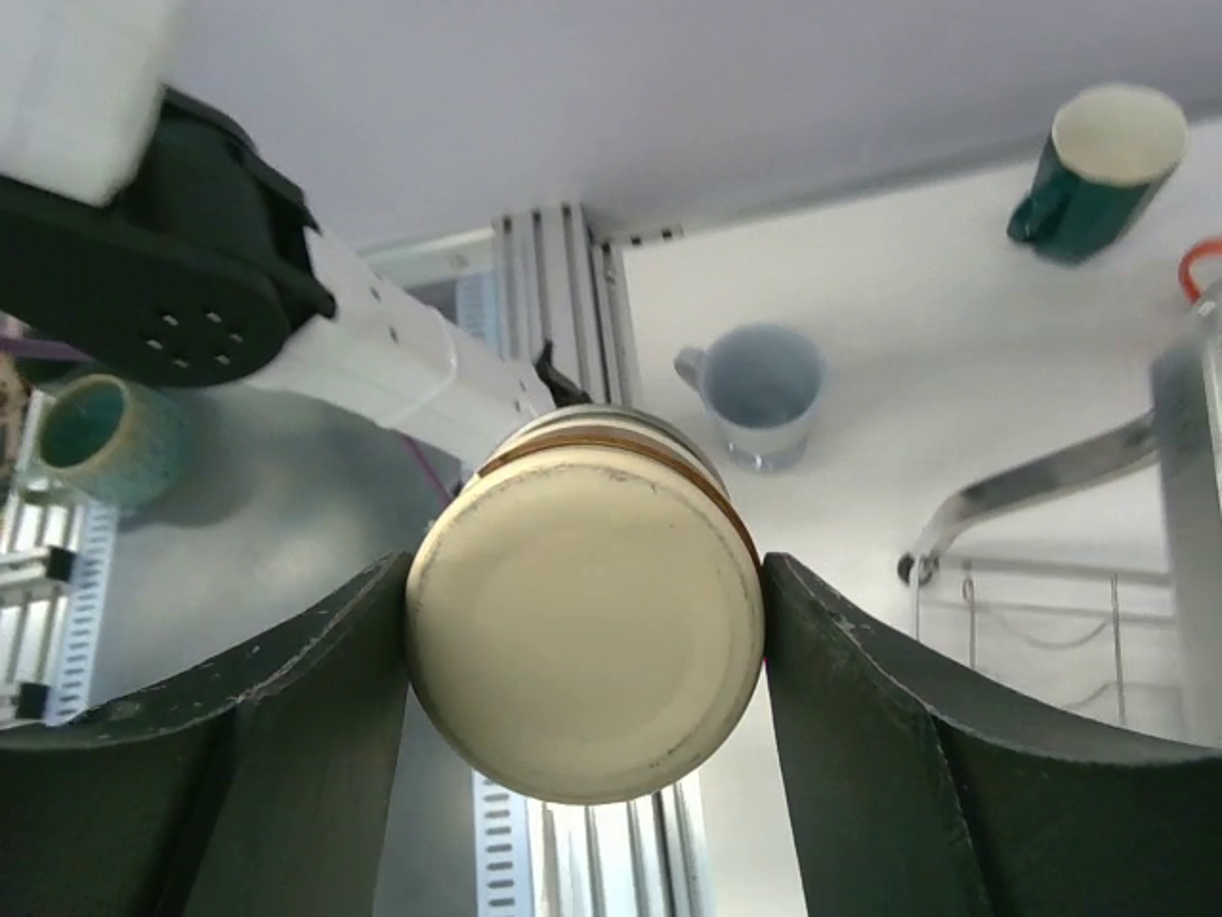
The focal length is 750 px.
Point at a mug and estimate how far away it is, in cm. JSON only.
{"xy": [1117, 142], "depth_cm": 54.5}
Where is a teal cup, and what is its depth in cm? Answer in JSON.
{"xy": [111, 438], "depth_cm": 66.0}
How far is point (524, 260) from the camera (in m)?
0.703
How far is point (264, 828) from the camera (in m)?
0.075
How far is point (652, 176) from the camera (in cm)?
69.8
